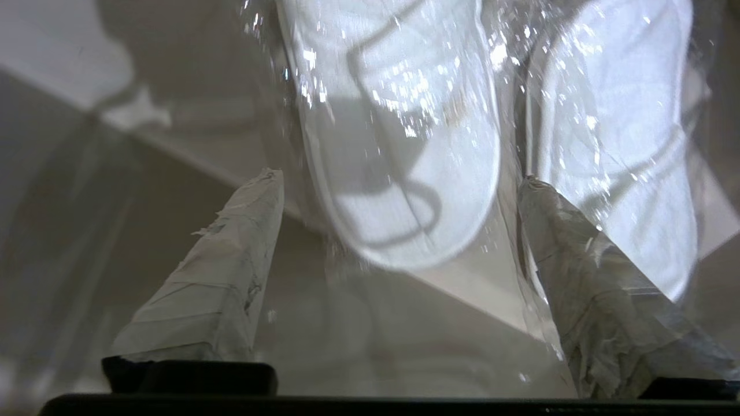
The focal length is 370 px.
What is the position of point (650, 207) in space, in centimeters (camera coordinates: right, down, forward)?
(22.2, 0.1, 29.5)

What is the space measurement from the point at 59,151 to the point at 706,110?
1.347 feet

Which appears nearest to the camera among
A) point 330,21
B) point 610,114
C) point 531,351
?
point 330,21

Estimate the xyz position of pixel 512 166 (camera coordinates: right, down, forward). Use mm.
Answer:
(95, -28, 253)

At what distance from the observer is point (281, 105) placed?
21.0cm

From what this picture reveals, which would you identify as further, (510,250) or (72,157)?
(510,250)

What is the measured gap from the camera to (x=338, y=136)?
21.8cm

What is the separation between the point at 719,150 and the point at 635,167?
6.9cm

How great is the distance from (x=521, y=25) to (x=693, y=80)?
0.13 meters

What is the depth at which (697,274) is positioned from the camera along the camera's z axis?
0.35 m

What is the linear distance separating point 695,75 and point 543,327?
242mm

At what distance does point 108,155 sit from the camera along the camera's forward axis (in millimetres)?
210

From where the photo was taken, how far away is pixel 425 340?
327 mm

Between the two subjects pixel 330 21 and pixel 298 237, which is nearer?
pixel 330 21

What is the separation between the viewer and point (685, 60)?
0.23m

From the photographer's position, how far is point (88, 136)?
20.3 cm

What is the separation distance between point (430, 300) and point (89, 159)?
0.26 meters

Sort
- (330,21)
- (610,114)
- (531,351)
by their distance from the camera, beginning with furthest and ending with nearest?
(531,351) > (610,114) > (330,21)

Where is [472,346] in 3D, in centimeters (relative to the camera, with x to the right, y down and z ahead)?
(9.3, 13.2, 34.8)

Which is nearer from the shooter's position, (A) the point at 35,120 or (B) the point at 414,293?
(A) the point at 35,120

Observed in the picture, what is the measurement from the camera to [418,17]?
193 millimetres

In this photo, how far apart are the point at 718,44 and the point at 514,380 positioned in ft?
1.05

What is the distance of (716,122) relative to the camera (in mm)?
264
